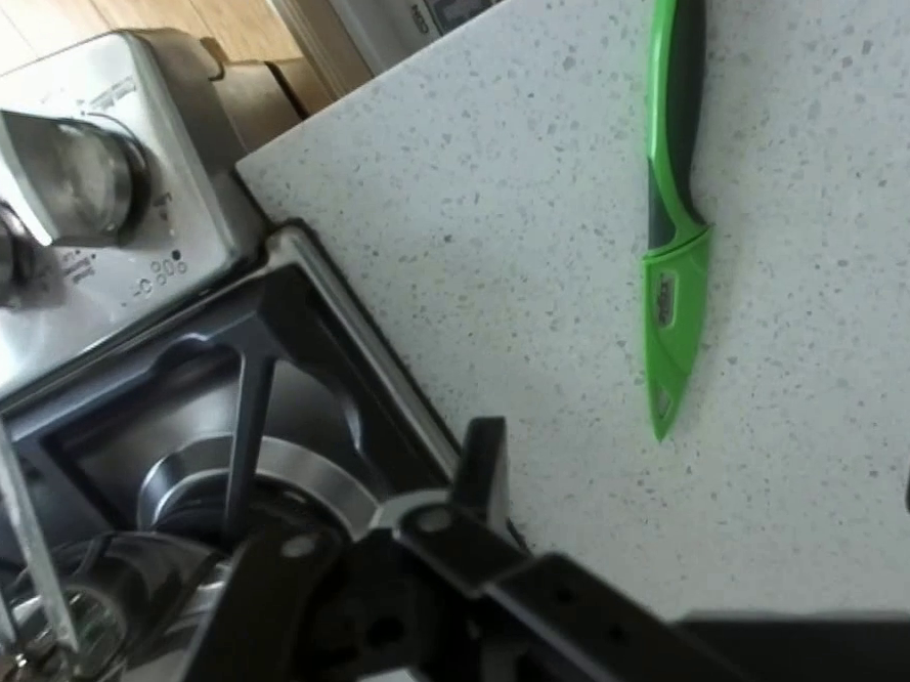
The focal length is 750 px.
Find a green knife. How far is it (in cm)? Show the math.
Position in the image: (681, 101)
Endpoints: (649, 219), (704, 221)
Size in pixels = sqrt((704 - 649)^2 + (221 - 219)^2) = 55 px
Real size: about 2.3 cm
Depth = focal length * real size / size in pixels = 750 * 2.3 / 55 = 31.4 cm
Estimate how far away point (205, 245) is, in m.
0.305
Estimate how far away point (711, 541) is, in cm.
38.6
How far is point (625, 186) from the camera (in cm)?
31.0
